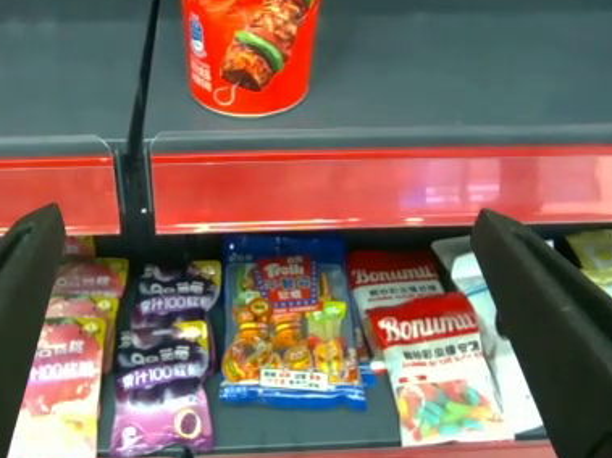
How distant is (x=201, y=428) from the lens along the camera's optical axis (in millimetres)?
491

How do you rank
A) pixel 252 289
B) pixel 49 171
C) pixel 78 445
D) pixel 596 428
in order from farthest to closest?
pixel 252 289 → pixel 78 445 → pixel 49 171 → pixel 596 428

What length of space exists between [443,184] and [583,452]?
0.559ft

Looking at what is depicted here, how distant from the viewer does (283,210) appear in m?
0.24

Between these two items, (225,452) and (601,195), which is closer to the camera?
(601,195)

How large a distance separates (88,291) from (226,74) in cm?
43.7

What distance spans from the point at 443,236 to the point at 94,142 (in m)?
0.59

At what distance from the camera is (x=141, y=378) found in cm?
51.7

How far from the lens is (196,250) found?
2.142 ft

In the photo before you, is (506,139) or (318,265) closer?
(506,139)

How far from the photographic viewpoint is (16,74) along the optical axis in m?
0.25

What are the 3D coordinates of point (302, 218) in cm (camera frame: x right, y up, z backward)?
(-0.3, 0.5, -24.4)

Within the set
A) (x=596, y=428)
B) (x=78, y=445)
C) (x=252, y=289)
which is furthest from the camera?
(x=252, y=289)

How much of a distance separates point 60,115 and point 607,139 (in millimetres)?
249

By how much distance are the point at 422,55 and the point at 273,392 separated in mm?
361

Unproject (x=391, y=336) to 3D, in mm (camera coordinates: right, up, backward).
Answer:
(90, -118, -589)

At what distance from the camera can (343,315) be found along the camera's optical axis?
59.6cm

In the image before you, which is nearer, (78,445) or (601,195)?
(601,195)

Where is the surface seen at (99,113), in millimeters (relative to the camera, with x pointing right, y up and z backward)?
(-96, 53, -233)

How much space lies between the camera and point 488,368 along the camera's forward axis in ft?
1.95

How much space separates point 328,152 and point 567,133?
4.32 inches

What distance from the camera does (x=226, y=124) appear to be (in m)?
0.23

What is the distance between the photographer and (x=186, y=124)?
231 mm
